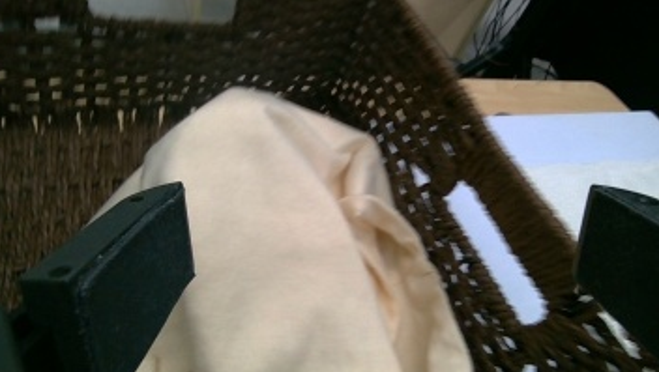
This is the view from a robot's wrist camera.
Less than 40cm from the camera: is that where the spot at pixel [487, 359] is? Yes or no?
Yes.
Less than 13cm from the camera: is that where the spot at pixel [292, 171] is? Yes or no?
No.
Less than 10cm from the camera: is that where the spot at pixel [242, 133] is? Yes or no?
No.
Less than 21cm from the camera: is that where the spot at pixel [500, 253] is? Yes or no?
No.
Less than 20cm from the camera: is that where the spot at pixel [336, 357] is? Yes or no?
Yes.
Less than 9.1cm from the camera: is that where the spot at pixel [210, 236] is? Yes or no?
No.
